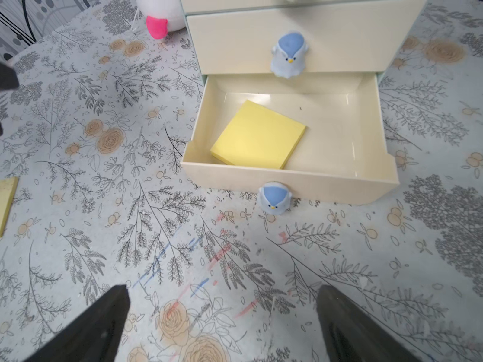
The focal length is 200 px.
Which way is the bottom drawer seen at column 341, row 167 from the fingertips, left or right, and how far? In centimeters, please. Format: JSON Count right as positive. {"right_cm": 12.0}
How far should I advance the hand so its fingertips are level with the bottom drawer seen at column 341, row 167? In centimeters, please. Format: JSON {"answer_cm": 13.0}
